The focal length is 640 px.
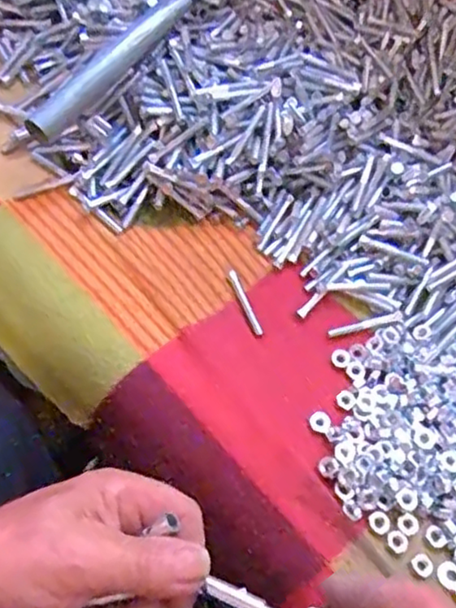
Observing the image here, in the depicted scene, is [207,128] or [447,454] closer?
[447,454]

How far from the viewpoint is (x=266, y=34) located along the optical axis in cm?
57.6

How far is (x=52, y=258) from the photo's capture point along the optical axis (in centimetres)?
46.0

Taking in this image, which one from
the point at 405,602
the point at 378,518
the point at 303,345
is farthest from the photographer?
the point at 303,345

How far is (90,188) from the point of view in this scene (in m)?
0.52

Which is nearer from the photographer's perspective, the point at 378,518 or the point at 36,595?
the point at 36,595

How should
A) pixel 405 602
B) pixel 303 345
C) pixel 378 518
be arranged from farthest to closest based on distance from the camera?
pixel 303 345
pixel 378 518
pixel 405 602

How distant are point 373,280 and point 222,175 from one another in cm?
14.7

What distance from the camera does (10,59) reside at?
57.5cm

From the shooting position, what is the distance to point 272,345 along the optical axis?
47.4 cm

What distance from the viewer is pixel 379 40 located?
0.60 meters

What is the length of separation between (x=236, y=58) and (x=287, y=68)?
43mm

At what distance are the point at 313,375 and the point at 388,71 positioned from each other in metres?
0.30

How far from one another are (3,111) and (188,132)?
0.17 meters

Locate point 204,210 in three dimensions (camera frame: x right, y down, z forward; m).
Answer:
(-0.019, -0.075, 0.514)

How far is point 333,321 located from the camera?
48.7cm

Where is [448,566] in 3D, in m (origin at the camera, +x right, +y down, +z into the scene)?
(0.142, 0.170, 0.407)

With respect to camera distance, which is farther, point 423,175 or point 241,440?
point 423,175

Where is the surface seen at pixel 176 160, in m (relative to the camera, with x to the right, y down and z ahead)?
(-0.041, -0.115, 0.510)

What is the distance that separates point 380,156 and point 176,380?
250 mm

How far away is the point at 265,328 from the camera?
0.48m

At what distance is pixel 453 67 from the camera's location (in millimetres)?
600

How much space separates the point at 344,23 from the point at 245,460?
16.53 inches
